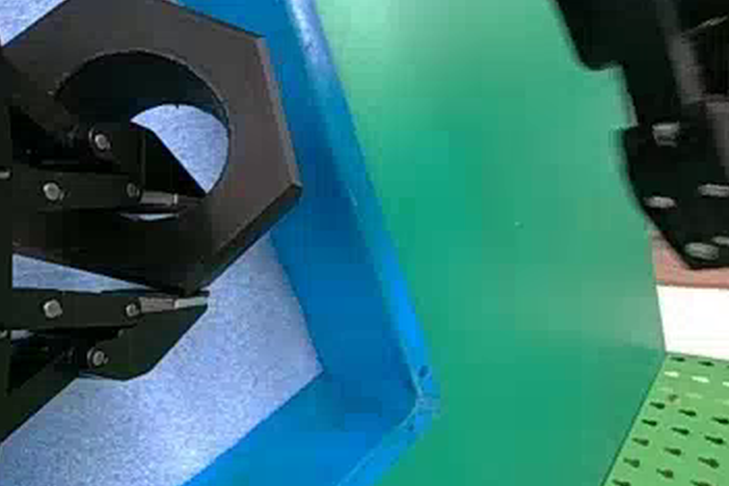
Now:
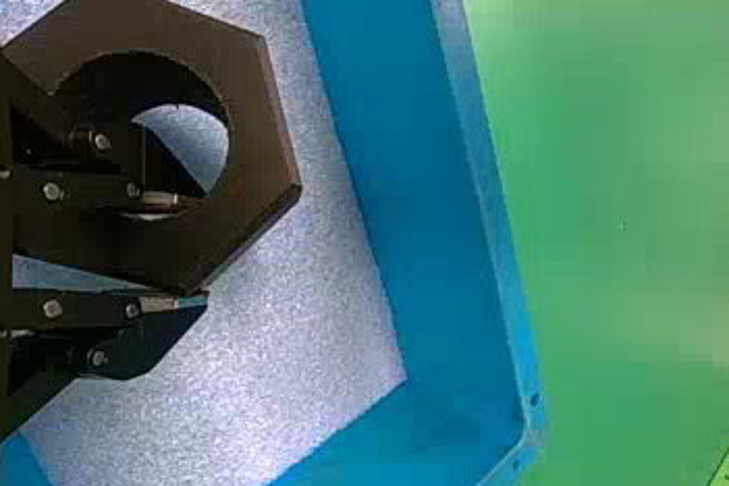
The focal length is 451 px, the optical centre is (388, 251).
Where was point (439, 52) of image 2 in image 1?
[311, 86]
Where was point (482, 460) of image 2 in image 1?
[383, 428]
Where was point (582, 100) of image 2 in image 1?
[471, 114]
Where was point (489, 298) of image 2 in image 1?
[374, 287]
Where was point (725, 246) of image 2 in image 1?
[616, 235]
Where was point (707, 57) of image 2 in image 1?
[583, 72]
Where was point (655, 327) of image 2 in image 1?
[557, 310]
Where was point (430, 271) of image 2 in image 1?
[328, 269]
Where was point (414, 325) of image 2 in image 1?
[322, 319]
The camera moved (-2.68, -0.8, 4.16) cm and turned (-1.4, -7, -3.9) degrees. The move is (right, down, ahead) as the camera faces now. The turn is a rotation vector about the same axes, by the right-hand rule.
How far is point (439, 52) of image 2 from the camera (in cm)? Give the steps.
In image 1: (311, 86)
Lens distortion: small
With the camera's turn undone = (311, 86) rotated by (1.4, 7, 3.9) degrees = (378, 72)
Disparity in x = 378 - 439 = -61 px
Pixels from centre = 378 - 388 = -10 px
Depth = (focal length × move right - pixels from centre × move ahead) / disparity = (451 × (-2.68) - (-10) × 4.16) / (-61) = (-1208.68 - (-41.6)) / (-61) = -1167.08 / (-61) = 19.1 cm
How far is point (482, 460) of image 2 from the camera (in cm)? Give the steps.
In image 1: (383, 428)
Lens distortion: small
With the camera's turn undone = (383, 428) rotated by (1.4, 7, 3.9) degrees = (426, 417)
Disparity in x = 426 - 482 = -56 px
Pixels from centre = 426 - 388 = 38 px
Depth = (focal length × move right - pixels from centre × move ahead) / disparity = (451 × (-2.68) - 38 × 4.16) / (-56) = (-1208.68 - 158.08) / (-56) = -1366.76 / (-56) = 24.4 cm
